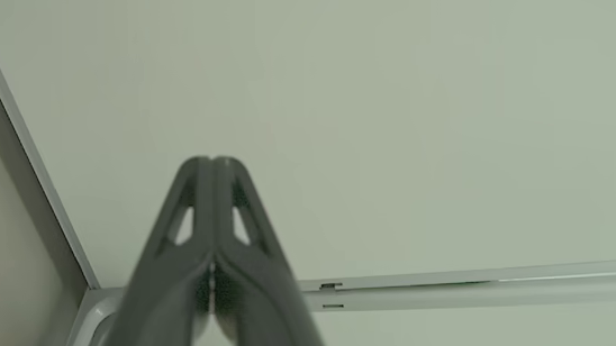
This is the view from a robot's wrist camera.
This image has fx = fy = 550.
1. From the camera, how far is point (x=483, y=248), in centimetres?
Around 89.1 centimetres.
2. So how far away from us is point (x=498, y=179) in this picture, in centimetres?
Depth: 80.8 centimetres.
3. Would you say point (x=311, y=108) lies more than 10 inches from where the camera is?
Yes.
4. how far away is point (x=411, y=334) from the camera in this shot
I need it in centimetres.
It's about 100.0 centimetres away.
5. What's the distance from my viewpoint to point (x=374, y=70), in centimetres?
69.9 centimetres.
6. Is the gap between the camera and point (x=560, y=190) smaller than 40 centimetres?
No.
